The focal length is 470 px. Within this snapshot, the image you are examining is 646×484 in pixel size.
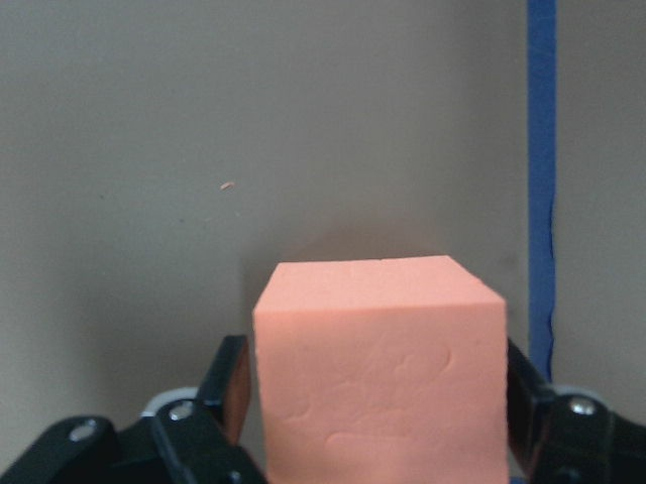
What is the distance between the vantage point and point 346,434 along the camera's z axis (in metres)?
0.117

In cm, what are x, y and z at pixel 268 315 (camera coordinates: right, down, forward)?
(-1.5, 1.8, 11.3)

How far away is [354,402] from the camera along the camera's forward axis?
0.116 meters

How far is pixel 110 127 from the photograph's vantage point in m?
0.166

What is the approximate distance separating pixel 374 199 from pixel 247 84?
0.060 meters

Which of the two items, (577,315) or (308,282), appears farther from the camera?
(577,315)

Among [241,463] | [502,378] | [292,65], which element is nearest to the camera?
[241,463]

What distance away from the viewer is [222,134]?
167mm

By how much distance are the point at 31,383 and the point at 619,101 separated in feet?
0.794

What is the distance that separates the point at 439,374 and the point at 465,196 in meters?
0.078

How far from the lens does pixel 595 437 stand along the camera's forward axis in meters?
0.095

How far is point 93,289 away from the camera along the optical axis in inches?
6.92

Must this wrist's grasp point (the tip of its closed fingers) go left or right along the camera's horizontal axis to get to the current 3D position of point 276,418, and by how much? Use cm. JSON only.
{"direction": "left", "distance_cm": 2.5}

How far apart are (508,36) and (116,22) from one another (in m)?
0.134

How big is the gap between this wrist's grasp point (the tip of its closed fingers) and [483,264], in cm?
5.7

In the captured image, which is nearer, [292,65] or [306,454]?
[306,454]

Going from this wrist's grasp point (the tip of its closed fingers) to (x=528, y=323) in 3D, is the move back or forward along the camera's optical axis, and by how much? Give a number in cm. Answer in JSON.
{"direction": "forward", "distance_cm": 2.0}

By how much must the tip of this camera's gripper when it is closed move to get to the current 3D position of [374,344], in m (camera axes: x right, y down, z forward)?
(-0.001, -0.014, -0.045)

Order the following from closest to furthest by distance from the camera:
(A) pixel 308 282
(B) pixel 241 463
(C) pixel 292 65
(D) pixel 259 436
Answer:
(B) pixel 241 463 → (A) pixel 308 282 → (C) pixel 292 65 → (D) pixel 259 436

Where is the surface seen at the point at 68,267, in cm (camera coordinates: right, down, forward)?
(-9.7, 1.0, 17.4)

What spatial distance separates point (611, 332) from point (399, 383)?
0.111 m

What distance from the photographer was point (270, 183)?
6.69 inches

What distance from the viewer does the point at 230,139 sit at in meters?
0.167

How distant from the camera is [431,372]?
0.115m

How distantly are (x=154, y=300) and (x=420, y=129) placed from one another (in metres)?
0.116

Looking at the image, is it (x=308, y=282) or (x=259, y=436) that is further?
(x=259, y=436)

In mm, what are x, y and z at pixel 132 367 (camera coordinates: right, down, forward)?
(-76, 49, 181)
